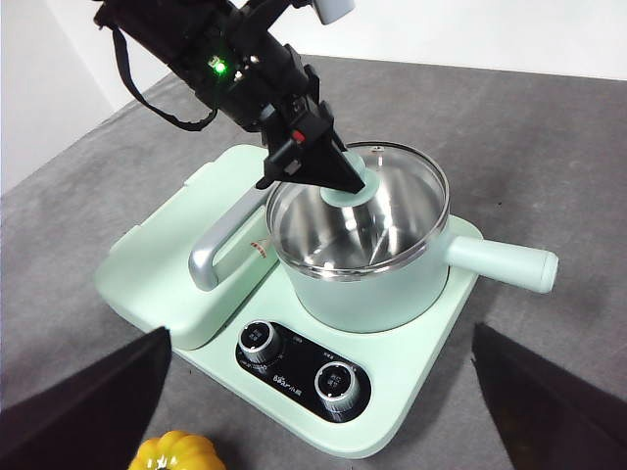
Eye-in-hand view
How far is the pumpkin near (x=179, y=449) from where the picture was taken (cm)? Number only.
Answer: 36.3
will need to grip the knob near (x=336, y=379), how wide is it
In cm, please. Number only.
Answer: 3.3
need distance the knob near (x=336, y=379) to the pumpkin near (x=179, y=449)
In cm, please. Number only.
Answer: 14.2
